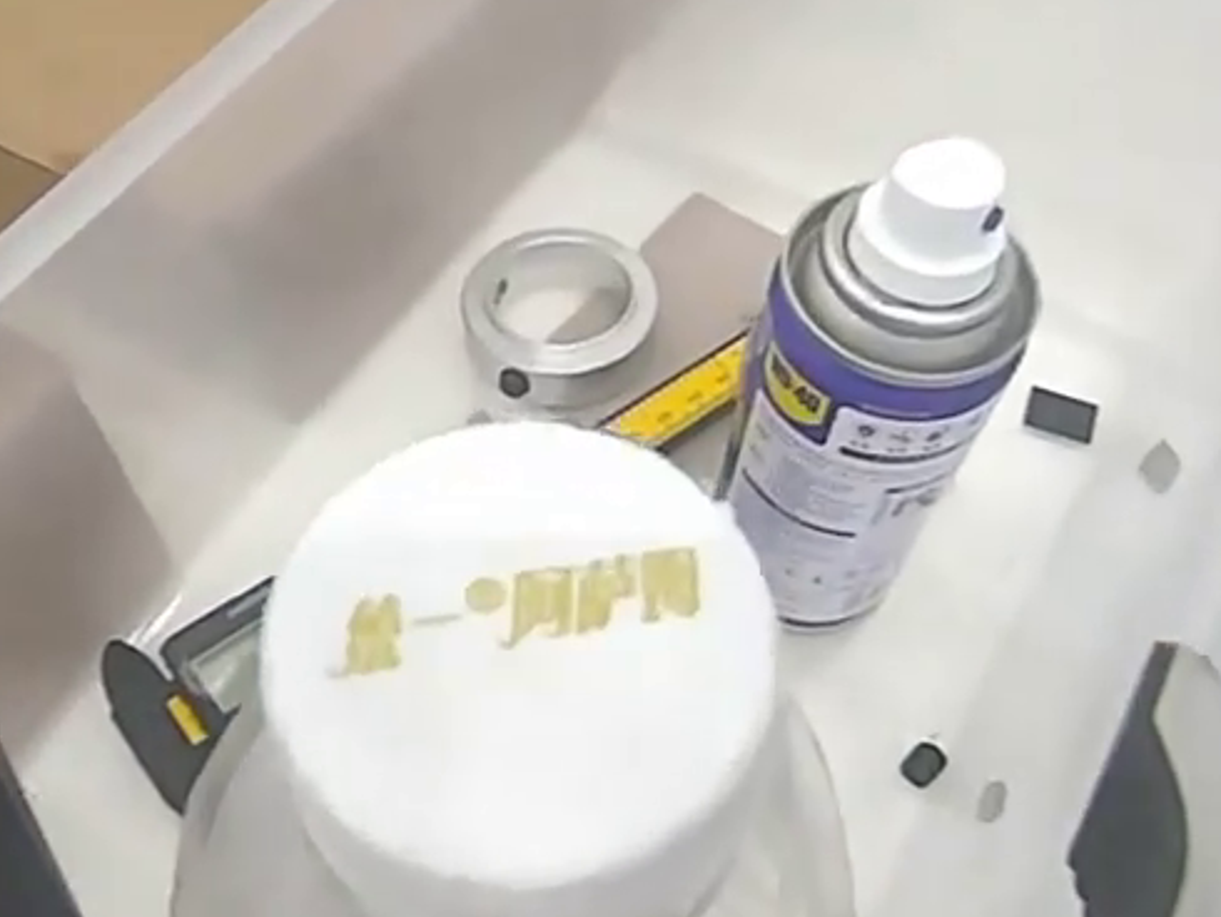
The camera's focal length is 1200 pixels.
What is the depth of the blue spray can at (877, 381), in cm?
20.4
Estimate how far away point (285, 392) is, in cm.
28.4
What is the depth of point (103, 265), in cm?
21.2
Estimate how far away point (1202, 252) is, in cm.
28.8
